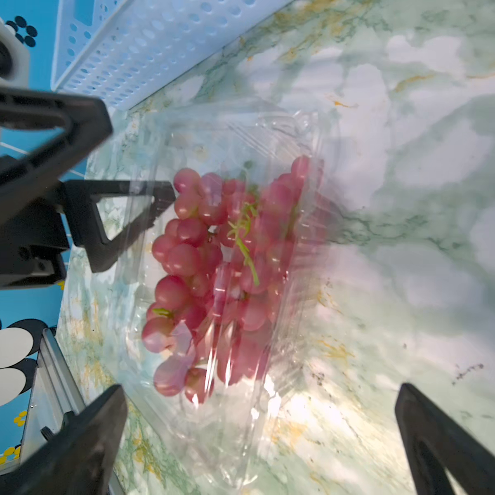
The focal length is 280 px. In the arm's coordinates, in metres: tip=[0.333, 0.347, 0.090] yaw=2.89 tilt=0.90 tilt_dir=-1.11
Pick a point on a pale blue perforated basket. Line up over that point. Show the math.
Pale blue perforated basket: at (126, 48)
Where the gripper would land: (343, 359)
Gap right in the image: about -0.165 m
Gap up in the image: about 0.237 m
Image right, in the arm's axes = (cos(yaw), sin(yaw)) = (cos(2.89), sin(2.89)) = (-0.969, 0.249)
Image up, in the arm's axes = (-sin(yaw), cos(yaw)) = (-0.249, -0.969)
Move = gap right * image right + gap up * image up = -0.165 * (-0.969, 0.249) + 0.237 * (-0.249, -0.969) = (0.101, -0.271) m
Goal = tip + move = (0.333, 0.347) + (0.101, -0.271) = (0.434, 0.076) m
Length of the move = sqrt(0.101^2 + (-0.271)^2) = 0.289 m
Lined up before the move (within 0.02 m)? 0.289 >= 0.02, so no
